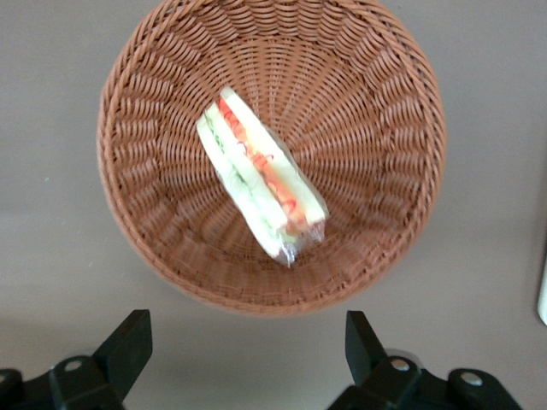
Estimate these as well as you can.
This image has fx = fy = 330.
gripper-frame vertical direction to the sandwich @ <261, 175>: up
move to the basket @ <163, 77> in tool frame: left: 8.5 cm, up: 14.5 cm, forward: 15.0 cm
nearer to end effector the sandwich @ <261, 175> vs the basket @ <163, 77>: the sandwich
